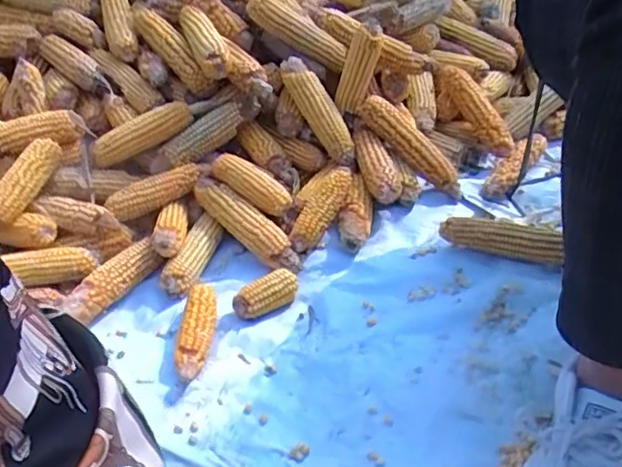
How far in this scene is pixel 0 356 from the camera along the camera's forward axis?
24.7cm

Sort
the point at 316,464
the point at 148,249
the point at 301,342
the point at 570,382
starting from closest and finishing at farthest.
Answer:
the point at 570,382
the point at 316,464
the point at 301,342
the point at 148,249

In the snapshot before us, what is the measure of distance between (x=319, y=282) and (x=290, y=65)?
0.338m

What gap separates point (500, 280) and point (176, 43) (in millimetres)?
589

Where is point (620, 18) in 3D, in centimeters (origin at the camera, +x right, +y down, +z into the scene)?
(16.3, -11.3, 30.6)

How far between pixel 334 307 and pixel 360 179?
219 mm

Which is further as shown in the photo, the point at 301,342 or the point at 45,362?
the point at 301,342

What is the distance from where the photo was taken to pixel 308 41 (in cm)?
90.7

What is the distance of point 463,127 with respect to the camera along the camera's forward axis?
100.4 centimetres

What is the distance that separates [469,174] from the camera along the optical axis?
3.134 ft

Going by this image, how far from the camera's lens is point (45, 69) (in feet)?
3.032

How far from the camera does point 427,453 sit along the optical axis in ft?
1.841

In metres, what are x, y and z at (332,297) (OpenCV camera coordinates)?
(0.028, 0.085, 0.772)

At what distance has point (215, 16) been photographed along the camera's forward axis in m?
0.928

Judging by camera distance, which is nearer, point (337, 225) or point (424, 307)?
point (424, 307)

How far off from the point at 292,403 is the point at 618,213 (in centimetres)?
42.4

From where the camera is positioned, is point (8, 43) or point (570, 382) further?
point (8, 43)

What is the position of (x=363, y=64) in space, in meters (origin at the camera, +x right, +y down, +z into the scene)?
(0.079, -0.253, 0.871)

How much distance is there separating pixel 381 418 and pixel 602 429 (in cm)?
21.7

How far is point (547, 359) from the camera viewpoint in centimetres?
64.8

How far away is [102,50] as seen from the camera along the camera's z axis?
929 millimetres

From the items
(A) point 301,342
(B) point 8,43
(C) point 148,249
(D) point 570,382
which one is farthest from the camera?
(B) point 8,43

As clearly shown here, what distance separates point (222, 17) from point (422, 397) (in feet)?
2.148
